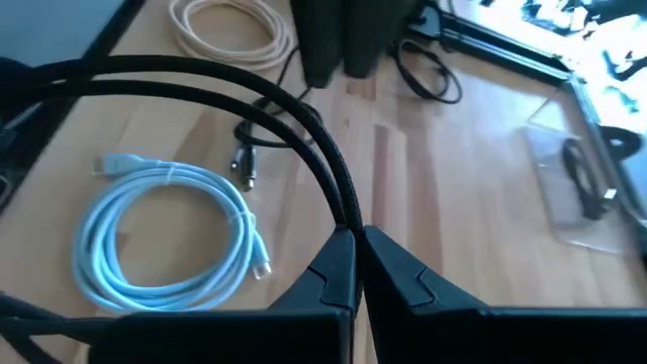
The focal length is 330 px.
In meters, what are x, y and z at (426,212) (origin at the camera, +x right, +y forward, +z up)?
(0.113, 0.386, -0.035)

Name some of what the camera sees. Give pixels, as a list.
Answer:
- black USB cable (244,131)

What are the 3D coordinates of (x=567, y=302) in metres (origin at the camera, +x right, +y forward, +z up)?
(0.282, 0.385, -0.142)

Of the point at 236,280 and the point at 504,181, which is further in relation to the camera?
the point at 504,181

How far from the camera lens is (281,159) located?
36.1cm

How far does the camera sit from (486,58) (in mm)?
580

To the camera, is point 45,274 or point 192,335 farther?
point 45,274

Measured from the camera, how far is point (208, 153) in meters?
0.338

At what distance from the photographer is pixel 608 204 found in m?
0.479

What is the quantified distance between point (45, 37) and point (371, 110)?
14.80 inches

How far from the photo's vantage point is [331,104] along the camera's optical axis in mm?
423

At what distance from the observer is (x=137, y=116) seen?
334 millimetres

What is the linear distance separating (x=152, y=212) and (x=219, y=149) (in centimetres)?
9.2

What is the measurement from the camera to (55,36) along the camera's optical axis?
349mm

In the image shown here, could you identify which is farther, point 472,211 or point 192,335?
point 472,211

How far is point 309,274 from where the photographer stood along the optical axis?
2.79 inches

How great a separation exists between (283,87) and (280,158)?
106 millimetres

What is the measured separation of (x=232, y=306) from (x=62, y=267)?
0.442 feet
